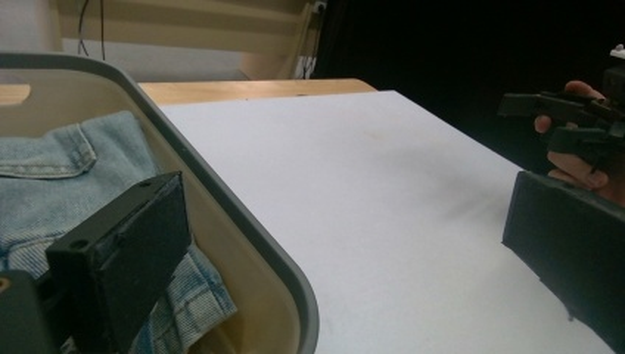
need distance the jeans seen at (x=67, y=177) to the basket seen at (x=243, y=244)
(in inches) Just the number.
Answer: 4.5
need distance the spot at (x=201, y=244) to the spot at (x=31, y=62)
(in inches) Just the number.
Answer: 7.0
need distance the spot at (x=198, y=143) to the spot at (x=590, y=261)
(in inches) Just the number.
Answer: 13.4
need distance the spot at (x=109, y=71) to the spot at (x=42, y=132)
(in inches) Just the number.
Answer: 2.8
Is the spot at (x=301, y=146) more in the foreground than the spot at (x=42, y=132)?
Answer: nope
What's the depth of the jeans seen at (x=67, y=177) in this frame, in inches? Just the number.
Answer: 7.3
